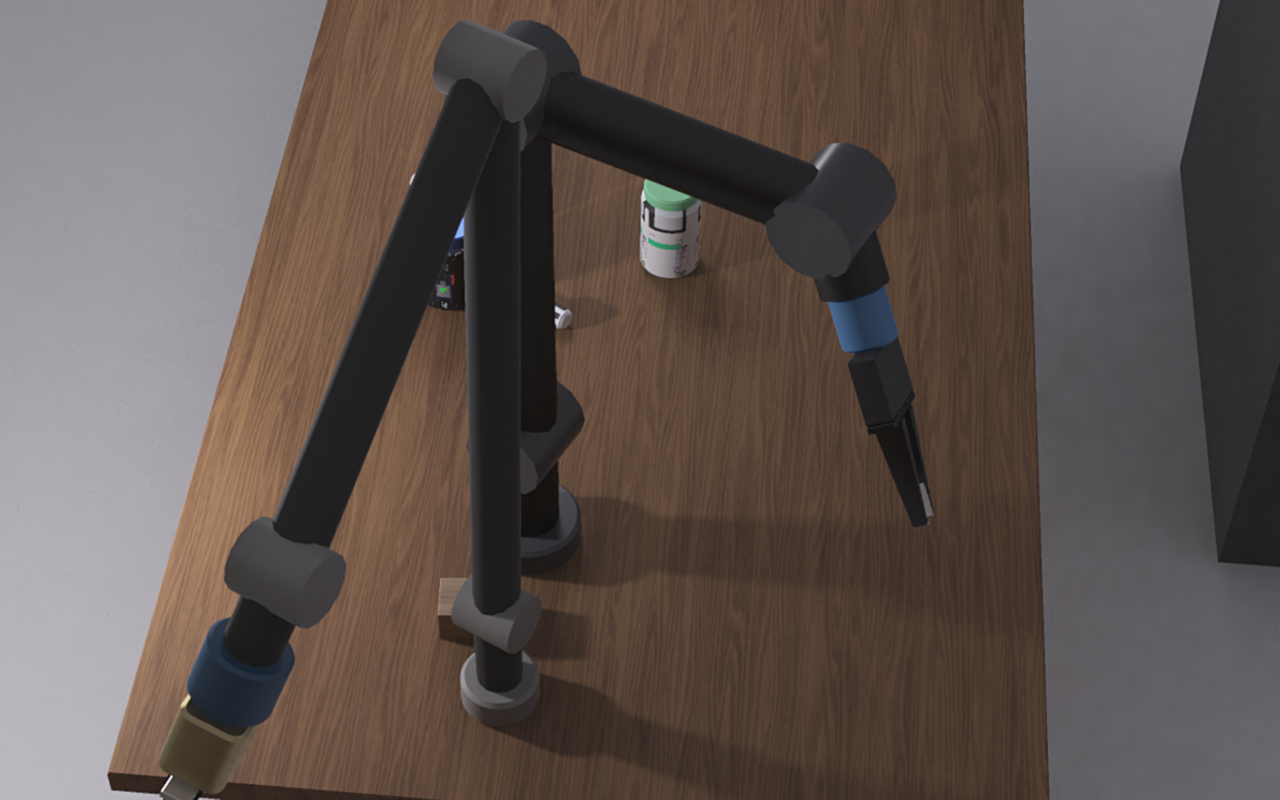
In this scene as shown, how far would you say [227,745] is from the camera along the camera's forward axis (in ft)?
5.48

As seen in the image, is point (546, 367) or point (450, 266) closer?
point (546, 367)

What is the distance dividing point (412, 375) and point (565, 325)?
0.577 feet

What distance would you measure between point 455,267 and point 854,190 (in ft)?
2.29

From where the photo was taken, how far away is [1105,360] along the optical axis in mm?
3592

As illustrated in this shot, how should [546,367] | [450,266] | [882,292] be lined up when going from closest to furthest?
[882,292], [546,367], [450,266]

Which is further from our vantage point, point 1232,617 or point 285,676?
point 1232,617

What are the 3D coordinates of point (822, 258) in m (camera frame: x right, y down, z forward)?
(0.151, -0.117, 1.981)

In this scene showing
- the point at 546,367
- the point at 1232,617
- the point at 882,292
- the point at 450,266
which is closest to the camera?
the point at 882,292

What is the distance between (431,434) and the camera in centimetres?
249.0

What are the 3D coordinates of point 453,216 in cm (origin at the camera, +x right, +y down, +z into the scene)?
(-13.2, -13.0, 169.0)

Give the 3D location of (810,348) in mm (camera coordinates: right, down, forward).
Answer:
(184, -56, 2583)

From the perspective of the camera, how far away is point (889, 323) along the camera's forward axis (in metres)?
2.01

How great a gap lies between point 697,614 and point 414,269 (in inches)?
29.89

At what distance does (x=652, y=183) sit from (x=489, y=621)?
2.088ft

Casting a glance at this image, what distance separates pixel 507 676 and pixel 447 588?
13.6 cm

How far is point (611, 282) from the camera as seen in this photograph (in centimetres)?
264.7

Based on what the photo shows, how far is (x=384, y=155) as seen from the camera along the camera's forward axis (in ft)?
9.13

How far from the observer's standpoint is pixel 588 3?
2.98 m

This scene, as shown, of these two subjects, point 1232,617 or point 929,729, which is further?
point 1232,617

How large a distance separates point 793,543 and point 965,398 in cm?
27.7

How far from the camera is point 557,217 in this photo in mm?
2716

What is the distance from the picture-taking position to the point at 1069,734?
3132 mm
